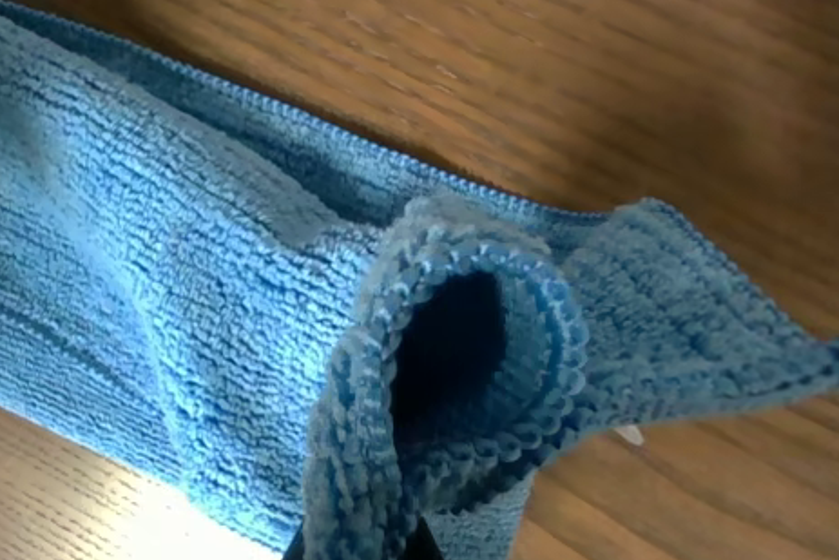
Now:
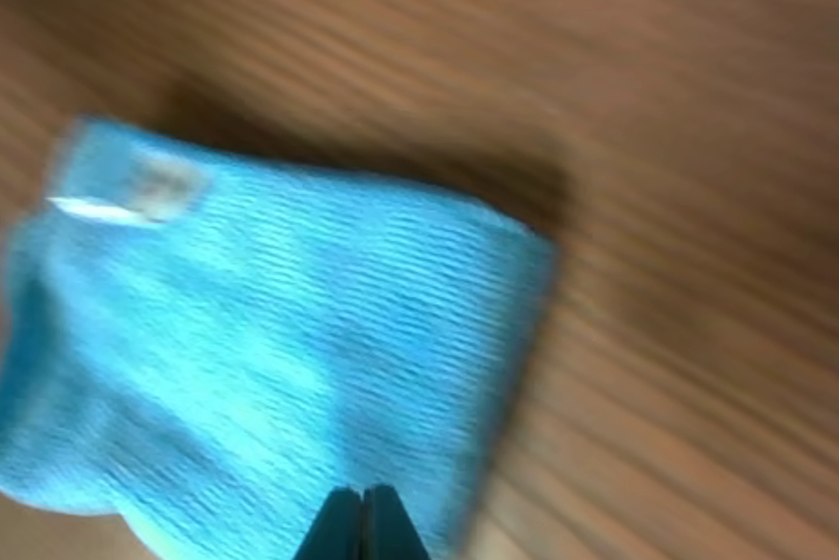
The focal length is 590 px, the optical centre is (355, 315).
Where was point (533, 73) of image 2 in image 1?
out of view
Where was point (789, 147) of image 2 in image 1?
out of view
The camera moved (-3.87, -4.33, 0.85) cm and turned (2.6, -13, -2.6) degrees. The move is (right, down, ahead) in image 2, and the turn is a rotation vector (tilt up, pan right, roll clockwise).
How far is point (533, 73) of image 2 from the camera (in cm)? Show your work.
Same point in image 1: out of view, so can't triangulate
Depth by eye ≈ 15.9 cm
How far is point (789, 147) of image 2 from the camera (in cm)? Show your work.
Same point in image 1: out of view, so can't triangulate
Depth by eye ≈ 14.0 cm
